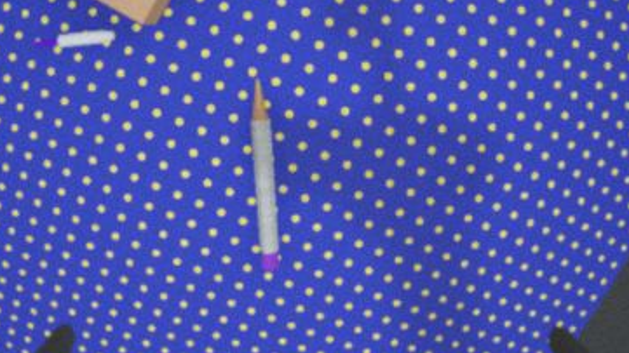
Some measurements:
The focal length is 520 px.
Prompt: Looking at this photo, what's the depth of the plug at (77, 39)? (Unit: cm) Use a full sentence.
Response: The plug at (77, 39) is at a depth of 27.6 centimeters.

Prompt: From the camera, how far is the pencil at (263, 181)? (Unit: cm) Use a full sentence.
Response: The camera is separated from the pencil at (263, 181) by 30.4 centimeters.

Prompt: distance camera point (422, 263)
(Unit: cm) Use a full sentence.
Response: Point (422, 263) is at a depth of 33.6 centimeters.

